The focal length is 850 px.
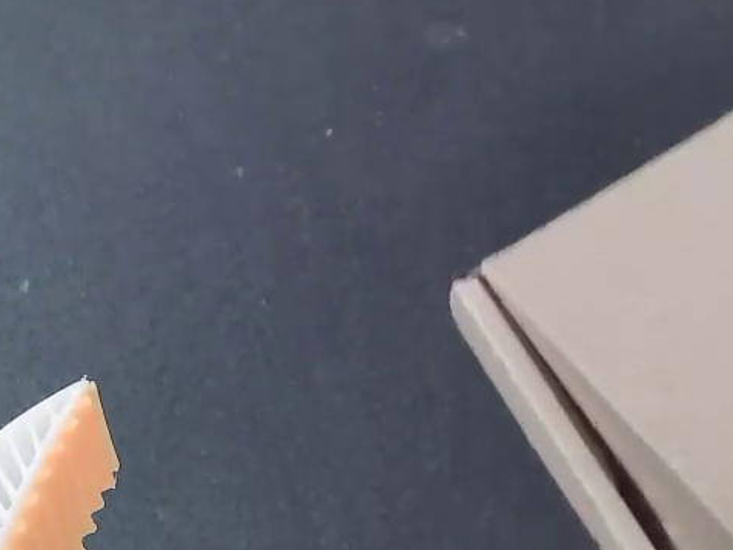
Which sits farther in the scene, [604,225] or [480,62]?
[480,62]

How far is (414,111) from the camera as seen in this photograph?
291 millimetres

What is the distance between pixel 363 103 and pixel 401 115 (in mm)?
14

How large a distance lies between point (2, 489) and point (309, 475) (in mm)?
178

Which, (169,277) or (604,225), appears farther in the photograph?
(169,277)

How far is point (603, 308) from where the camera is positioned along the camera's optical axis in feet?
0.585

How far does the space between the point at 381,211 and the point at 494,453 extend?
0.089m

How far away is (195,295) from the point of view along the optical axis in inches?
11.25

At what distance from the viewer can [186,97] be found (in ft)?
0.985

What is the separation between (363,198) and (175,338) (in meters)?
0.080

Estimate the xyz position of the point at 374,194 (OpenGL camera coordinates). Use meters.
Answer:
(0.003, 0.027, -0.287)

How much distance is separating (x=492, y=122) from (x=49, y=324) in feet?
0.574

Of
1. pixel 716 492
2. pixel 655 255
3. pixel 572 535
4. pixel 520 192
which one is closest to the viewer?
pixel 716 492

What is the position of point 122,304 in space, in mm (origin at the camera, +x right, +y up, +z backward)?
(-87, -11, -287)

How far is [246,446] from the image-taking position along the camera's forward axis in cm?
27.5

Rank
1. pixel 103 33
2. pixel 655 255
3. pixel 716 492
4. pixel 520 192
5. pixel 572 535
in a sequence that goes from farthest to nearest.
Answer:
pixel 103 33, pixel 520 192, pixel 572 535, pixel 655 255, pixel 716 492

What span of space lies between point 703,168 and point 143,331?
0.623 feet

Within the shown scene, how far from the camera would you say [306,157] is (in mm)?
291

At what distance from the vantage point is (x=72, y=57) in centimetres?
30.9

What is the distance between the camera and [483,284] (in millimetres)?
190

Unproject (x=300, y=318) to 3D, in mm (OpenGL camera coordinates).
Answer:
(-22, -14, -281)

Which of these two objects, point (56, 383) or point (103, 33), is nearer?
point (56, 383)

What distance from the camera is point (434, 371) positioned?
0.274 metres
